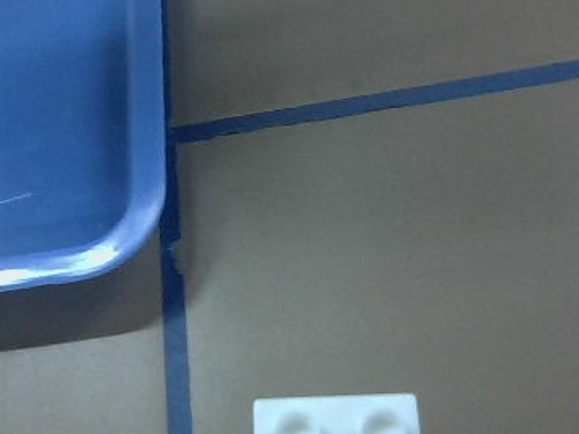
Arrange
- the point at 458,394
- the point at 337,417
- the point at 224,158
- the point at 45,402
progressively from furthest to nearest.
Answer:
the point at 224,158 → the point at 45,402 → the point at 458,394 → the point at 337,417

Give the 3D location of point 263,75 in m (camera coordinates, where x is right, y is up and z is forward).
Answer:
(-0.012, 0.068, 0.363)

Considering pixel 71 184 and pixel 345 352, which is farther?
pixel 71 184

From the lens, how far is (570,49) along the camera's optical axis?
1.134ft

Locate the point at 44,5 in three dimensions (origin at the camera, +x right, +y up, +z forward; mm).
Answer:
(-130, 112, 401)

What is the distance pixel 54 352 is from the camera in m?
0.31

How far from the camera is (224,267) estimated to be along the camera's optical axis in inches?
12.56

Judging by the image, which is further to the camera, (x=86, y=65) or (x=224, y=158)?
(x=86, y=65)

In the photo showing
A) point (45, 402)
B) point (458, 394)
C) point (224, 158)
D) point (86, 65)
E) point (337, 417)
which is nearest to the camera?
point (337, 417)

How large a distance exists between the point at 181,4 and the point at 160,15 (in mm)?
48

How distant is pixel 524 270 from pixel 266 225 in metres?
0.11

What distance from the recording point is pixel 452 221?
31.5 cm

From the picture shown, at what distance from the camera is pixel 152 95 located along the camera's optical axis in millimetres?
326

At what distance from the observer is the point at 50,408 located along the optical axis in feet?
0.99

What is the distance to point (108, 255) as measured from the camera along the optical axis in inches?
11.46

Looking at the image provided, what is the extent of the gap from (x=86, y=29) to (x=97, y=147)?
7.4 centimetres

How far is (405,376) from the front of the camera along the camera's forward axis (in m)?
0.29

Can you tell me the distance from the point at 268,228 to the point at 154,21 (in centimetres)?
11.0

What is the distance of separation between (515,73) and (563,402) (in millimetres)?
150

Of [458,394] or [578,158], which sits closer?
[458,394]

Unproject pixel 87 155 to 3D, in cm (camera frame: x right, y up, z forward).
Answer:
(-9.5, 2.9, 35.3)

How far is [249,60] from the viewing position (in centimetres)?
36.7

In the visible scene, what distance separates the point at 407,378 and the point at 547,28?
0.18 meters
